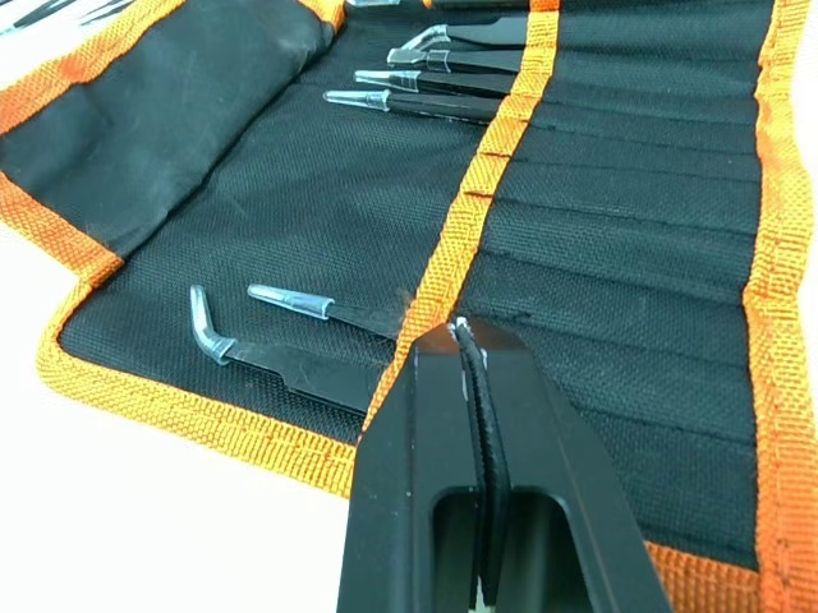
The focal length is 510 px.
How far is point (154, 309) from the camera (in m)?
0.12
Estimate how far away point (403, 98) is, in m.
0.15
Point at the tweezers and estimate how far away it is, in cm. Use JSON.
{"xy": [441, 60], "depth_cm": 16.0}
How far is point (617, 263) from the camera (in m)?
0.11
